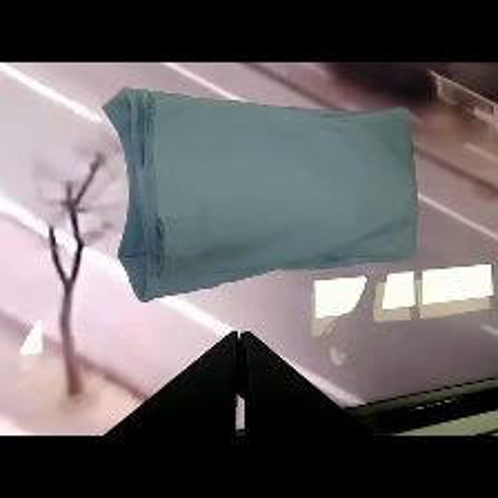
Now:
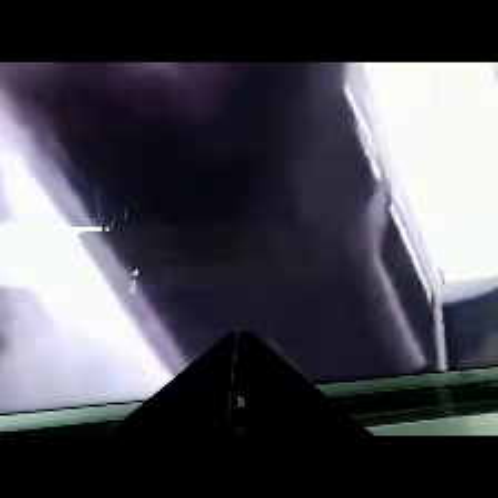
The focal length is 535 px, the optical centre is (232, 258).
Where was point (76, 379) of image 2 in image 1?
out of view
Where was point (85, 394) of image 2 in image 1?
out of view
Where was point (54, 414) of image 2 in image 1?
out of view
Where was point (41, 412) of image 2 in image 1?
out of view
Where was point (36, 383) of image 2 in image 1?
out of view
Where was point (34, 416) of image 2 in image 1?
out of view
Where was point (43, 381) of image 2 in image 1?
out of view
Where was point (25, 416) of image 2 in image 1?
out of view
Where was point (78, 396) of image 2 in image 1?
out of view
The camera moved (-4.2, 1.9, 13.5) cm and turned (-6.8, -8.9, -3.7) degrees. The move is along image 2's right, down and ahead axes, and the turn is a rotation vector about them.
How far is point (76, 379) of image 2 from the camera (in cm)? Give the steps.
In image 1: out of view, so can't triangulate
Depth ≈ 39.4 cm
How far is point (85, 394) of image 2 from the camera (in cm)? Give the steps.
In image 1: out of view, so can't triangulate
Depth ≈ 40.2 cm
